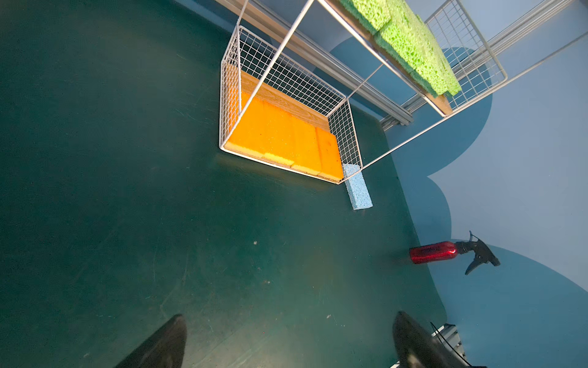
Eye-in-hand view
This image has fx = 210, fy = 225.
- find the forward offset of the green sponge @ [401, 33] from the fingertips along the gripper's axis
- 17.5 cm
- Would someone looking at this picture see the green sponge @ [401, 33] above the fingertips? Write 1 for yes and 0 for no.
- 1
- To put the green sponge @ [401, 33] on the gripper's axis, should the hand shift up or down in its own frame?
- up
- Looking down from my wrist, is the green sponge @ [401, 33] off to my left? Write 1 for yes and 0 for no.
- 0
